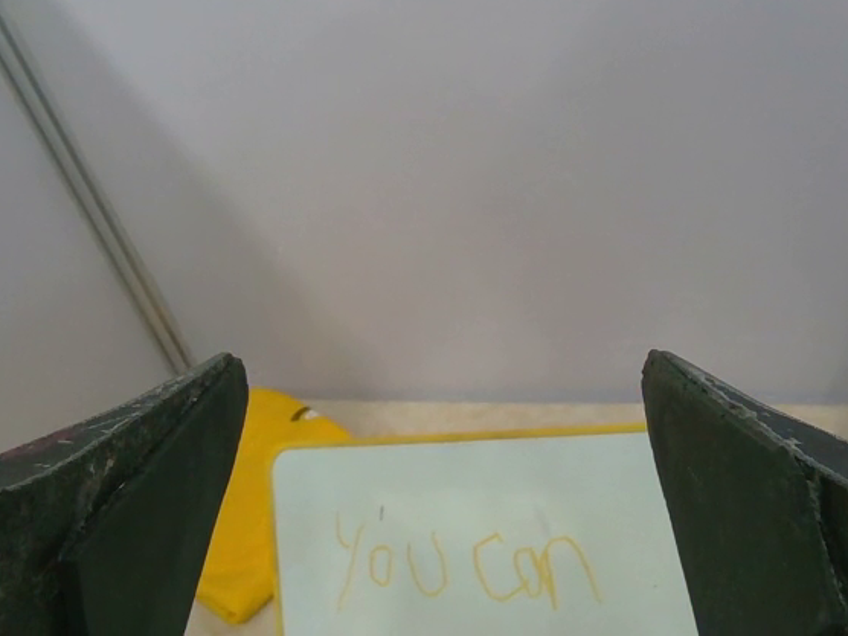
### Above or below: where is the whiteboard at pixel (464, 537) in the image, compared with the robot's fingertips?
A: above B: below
B: below

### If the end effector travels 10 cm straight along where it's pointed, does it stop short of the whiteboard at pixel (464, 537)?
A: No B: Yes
A: No

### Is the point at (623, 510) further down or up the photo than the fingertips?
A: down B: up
A: down

